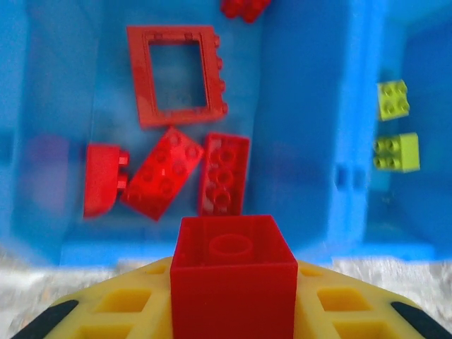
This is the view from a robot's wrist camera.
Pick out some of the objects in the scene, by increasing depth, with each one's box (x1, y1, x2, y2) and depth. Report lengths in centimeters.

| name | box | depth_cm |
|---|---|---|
| blue plastic bin | [0, 0, 452, 266] | 16.3 |
| lime green toy brick | [374, 133, 420, 172] | 24.4 |
| lime green toy brick | [378, 80, 410, 121] | 25.0 |

